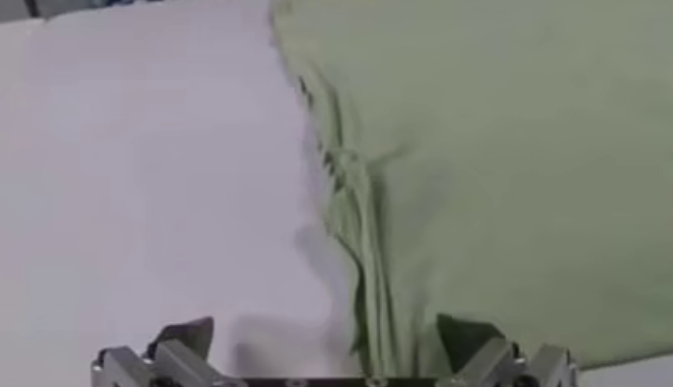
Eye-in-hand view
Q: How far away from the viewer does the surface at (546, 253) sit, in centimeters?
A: 29.9 cm
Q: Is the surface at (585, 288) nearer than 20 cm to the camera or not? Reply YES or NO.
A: NO
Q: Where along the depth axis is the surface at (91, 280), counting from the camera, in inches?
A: 11.7 in
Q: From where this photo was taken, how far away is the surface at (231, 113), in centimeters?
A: 42.5 cm
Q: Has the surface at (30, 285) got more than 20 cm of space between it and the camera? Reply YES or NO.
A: YES
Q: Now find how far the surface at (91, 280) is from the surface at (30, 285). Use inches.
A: 1.4 in
